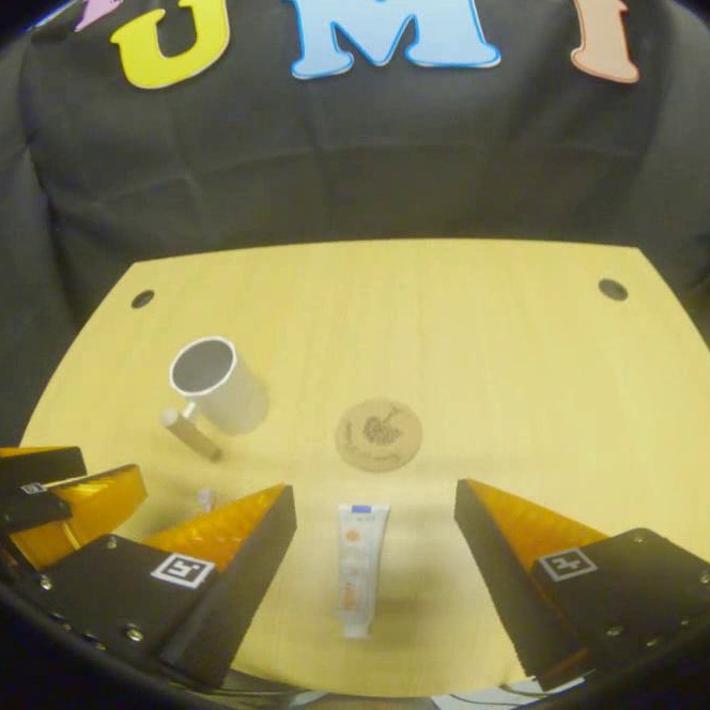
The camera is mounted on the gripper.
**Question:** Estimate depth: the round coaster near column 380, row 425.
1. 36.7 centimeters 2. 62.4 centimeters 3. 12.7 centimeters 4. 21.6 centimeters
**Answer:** 1

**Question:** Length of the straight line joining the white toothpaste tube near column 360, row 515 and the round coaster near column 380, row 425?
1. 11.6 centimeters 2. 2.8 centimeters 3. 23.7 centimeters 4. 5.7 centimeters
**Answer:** 1

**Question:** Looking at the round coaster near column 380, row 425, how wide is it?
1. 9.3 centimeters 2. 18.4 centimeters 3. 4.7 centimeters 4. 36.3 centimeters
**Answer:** 1

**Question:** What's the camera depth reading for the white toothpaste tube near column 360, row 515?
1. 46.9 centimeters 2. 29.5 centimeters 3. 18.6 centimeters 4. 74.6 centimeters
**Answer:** 2

